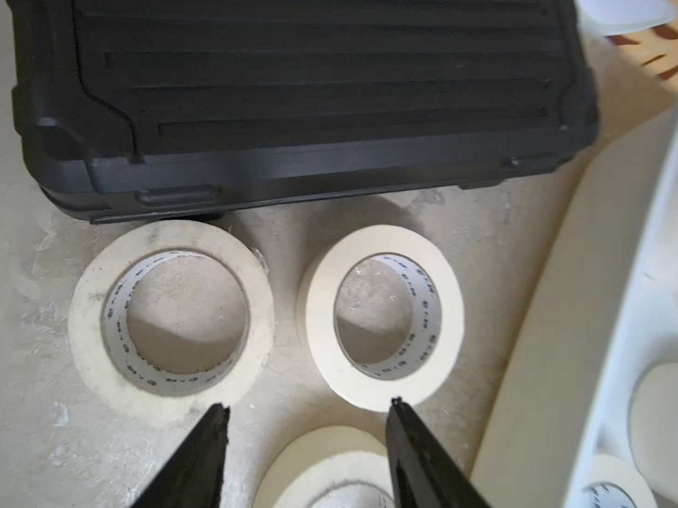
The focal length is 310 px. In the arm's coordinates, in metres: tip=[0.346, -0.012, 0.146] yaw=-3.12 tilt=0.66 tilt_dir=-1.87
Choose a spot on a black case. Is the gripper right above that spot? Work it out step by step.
Black case: at (207, 93)
Going straight down, the gripper lands at: (270, 349)
Offset right in the picture ≈ -0.043 m
Offset up in the picture ≈ 0.132 m
Picture right, in the arm's axes = (cos(yaw), sin(yaw)) = (cos(-3.12), sin(-3.12)) = (-1.000, -0.022)
Picture up, in the arm's axes = (-sin(yaw), cos(yaw)) = (0.022, -1.000)
Move = offset right × picture right + offset up × picture up = -0.043 × (-1.000, -0.022) + 0.132 × (0.022, -1.000) = (0.046, -0.131) m
Goal = tip + move = (0.346, -0.012) + (0.046, -0.131) = (0.392, -0.143) m
Length of the move = √(0.046² + (-0.131)²) = 0.139 m
Lined up (within 0.02 m)? 0.139 ≥ 0.02, so no
